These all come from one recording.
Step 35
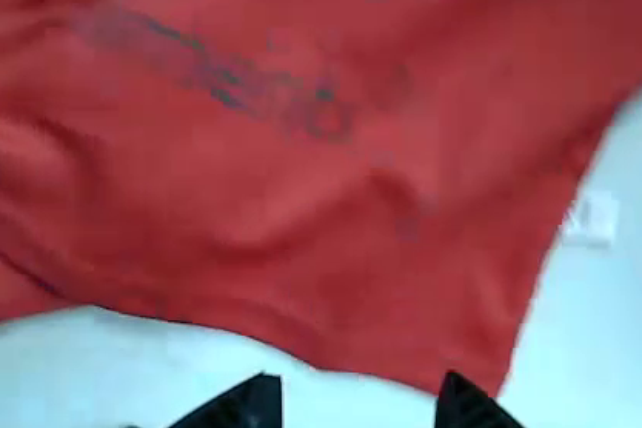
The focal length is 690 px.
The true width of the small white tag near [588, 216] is 0.015 m.
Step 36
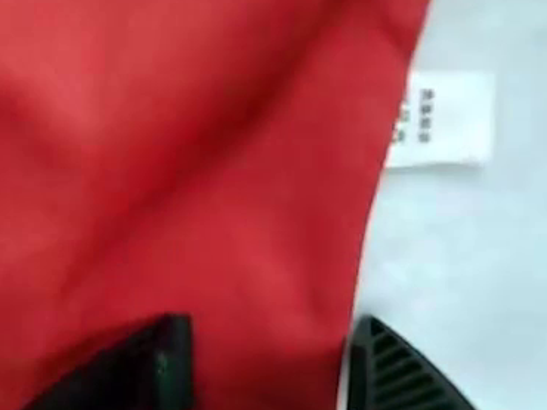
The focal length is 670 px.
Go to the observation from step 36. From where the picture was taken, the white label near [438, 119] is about 0.112 m away.
